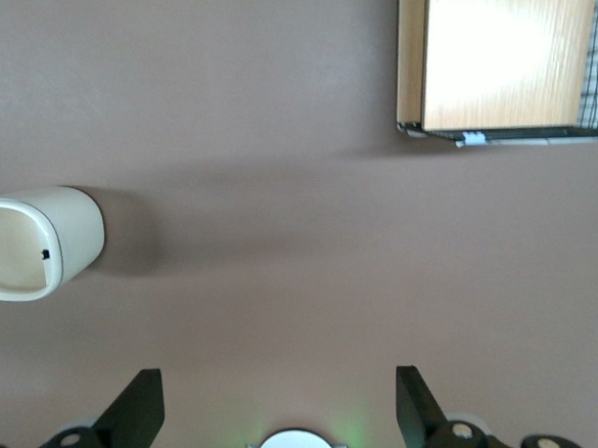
Locate the box with one point.
[508, 57]
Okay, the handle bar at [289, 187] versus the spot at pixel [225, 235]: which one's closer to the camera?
not in this picture
